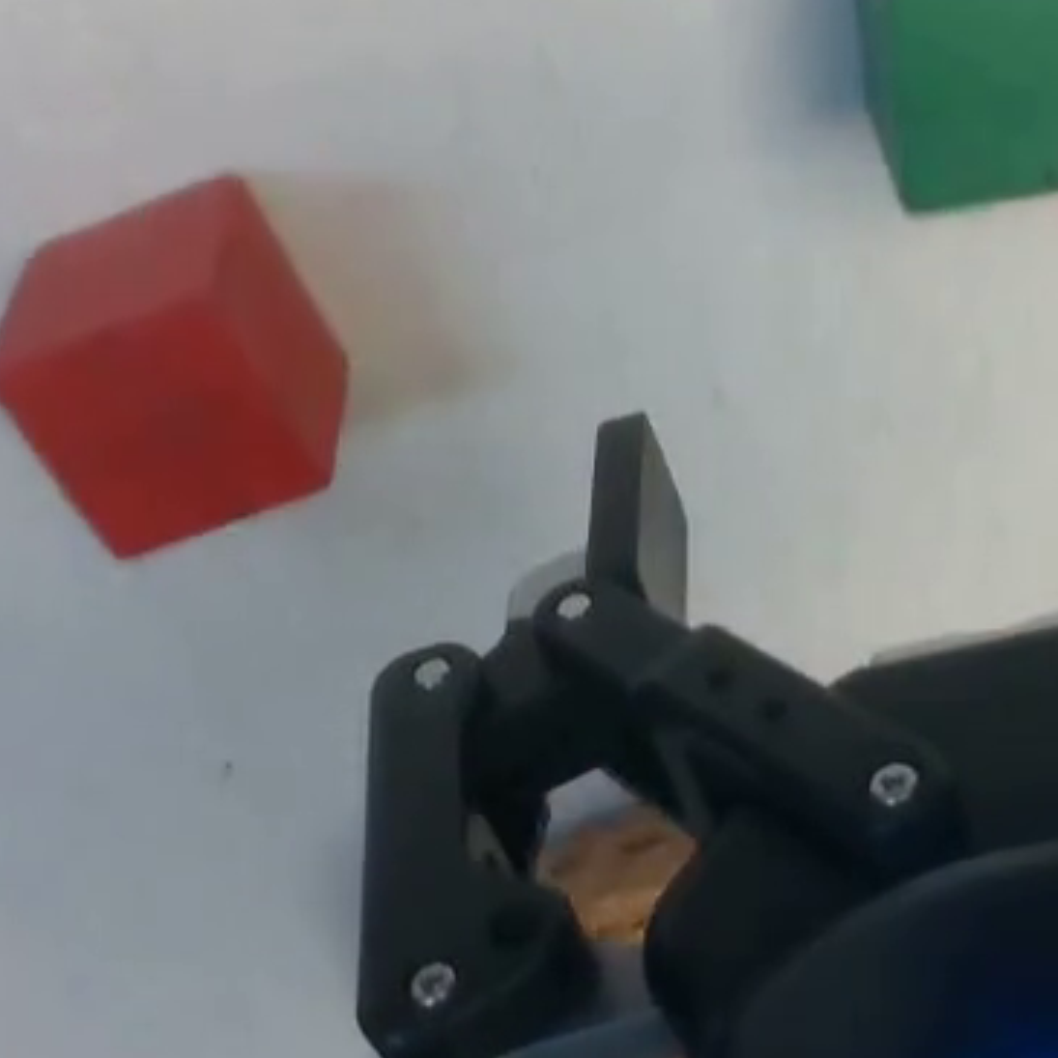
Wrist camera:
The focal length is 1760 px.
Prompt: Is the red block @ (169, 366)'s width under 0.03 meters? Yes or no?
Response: no

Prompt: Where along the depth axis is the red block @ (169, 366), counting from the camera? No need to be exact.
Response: around 0.33 meters

